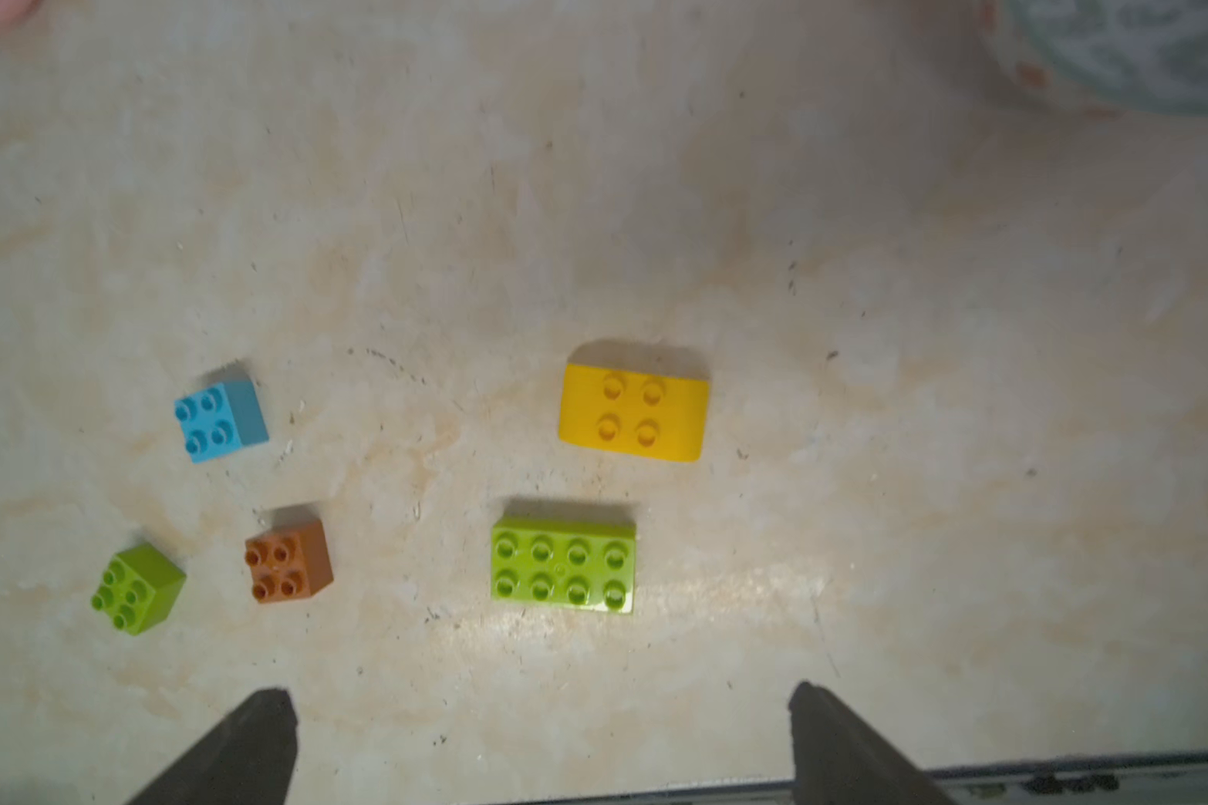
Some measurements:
Pushing the yellow brick at [622, 412] away from the blue brick at [221, 419]: right or left, camera view?
Answer: right
Knock the yellow brick at [622, 412] into the blue brick at [221, 419]: which way does the blue brick at [221, 419] go on camera, right or left?
Answer: left
